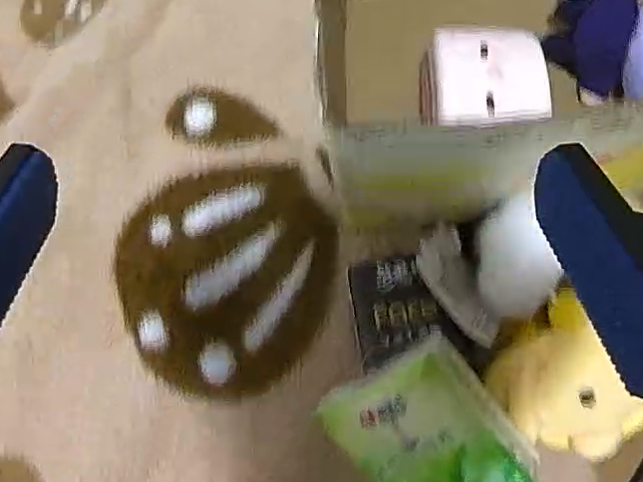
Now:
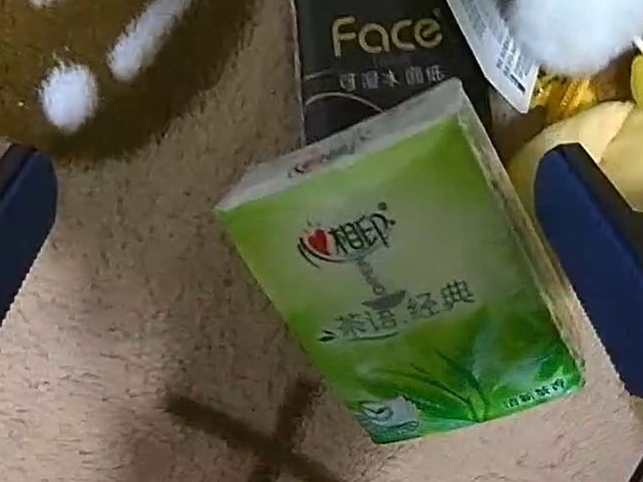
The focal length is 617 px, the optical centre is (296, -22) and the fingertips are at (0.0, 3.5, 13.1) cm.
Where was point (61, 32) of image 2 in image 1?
[209, 326]
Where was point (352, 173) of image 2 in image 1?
[386, 382]
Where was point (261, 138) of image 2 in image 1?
[338, 375]
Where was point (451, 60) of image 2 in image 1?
[442, 323]
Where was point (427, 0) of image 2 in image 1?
[426, 291]
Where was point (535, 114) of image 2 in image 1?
[496, 347]
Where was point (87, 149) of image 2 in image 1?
[230, 392]
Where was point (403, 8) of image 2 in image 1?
[413, 296]
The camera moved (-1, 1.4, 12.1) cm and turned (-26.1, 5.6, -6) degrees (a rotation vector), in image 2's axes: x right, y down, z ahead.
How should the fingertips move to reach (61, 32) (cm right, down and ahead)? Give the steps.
Same point in image 1: (209, 326)
Lens distortion: too large to triangulate
Estimated depth ≈ 16.4 cm
Right of the camera ≈ -6.6 cm
Down from the camera ≈ 1.5 cm
From the fingertips = (right, down, depth) − fingertips = (-6.6, 1.5, 16.4) − (0.0, 3.5, 13.1) = (-6.6, -2.0, 3.3) cm
Would the fingertips close on that exact spot? no
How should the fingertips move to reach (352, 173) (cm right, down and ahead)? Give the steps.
Same point in image 1: (386, 382)
Lens distortion: too large to triangulate
Estimated depth ≈ 10.4 cm
Right of the camera = (x − centre x) × depth / focal length = (352 − 296) × 10.4 / 617 = 0.9 cm
Down from the camera = (y − centre y) × depth / focal length = (173 − (-22)) × 10.4 / 617 = 3.3 cm
From the fingertips = (right, down, depth) − fingertips = (0.9, 3.3, 10.4) − (0.0, 3.5, 13.1) = (0.9, -0.2, -2.7) cm
Would the fingertips close on that exact spot? maybe
